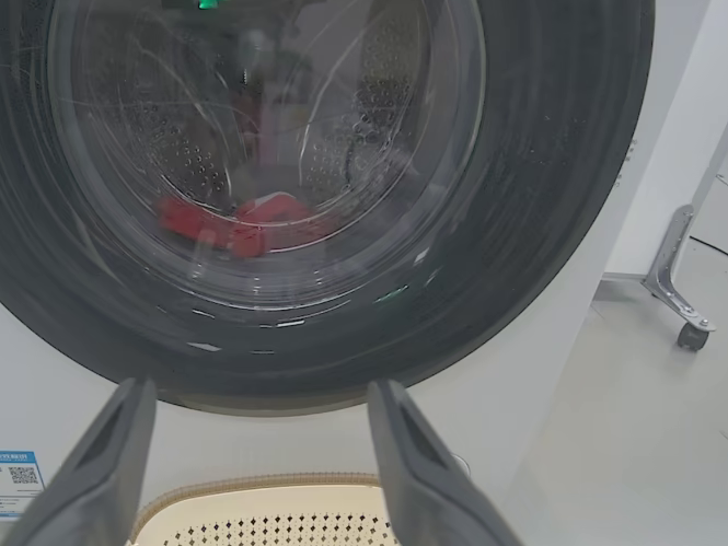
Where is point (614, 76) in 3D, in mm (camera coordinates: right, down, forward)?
(146, -116, 351)

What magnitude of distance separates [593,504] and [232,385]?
1.690 ft

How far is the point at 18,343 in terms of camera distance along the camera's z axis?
1.274 feet

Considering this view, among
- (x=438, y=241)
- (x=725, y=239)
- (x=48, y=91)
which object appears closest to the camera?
(x=48, y=91)

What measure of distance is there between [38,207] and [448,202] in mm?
291

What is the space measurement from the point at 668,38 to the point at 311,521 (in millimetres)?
460

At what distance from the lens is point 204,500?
0.439m

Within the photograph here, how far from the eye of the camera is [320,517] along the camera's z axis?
1.585 feet

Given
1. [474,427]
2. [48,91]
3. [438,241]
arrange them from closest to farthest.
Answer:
[48,91] < [438,241] < [474,427]

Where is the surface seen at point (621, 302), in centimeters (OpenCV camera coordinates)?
(51.5, 6.5, 118.5)

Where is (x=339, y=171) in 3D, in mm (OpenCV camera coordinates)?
(-21, -82, 452)

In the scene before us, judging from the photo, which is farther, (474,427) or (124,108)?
(474,427)

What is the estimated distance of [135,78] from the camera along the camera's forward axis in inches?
14.74

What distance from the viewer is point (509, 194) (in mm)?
388

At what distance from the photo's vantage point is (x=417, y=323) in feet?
1.344

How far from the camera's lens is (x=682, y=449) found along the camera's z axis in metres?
0.816

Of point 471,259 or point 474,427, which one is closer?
point 471,259

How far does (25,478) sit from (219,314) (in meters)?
0.272

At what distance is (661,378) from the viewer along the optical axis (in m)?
0.969

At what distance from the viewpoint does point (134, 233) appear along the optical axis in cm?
38.7

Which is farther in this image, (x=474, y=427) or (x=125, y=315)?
(x=474, y=427)

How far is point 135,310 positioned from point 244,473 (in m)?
0.218

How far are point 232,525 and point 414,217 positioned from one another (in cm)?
31.3
